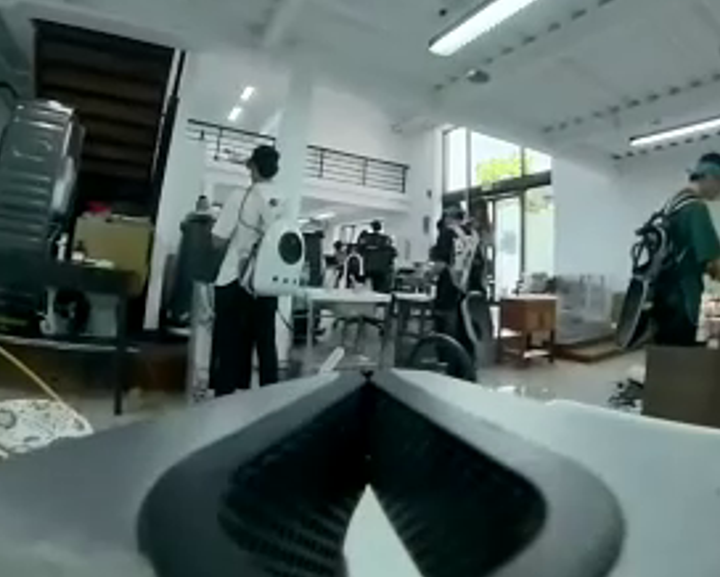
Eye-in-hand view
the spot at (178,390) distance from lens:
273 cm
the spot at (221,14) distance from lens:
249 cm
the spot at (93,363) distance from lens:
236 cm
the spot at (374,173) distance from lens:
548 cm
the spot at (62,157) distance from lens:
241 cm
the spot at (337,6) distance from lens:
213 cm
